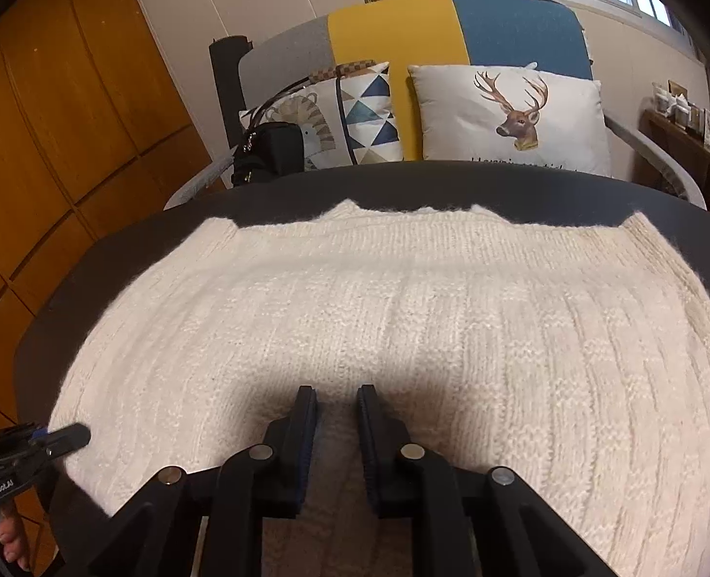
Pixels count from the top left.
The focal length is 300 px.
depth reading for the table at <392, 186> (centimeters): 31.0
the triangle-pattern cushion at <357, 111>–the black handbag at <272, 150> distance (centimeters): 23.3
nearest pick (the black handbag at <272, 150>, the deer cushion at <513, 117>): deer cushion
the triangle-pattern cushion at <357, 111> camera range (centimeters): 66.2
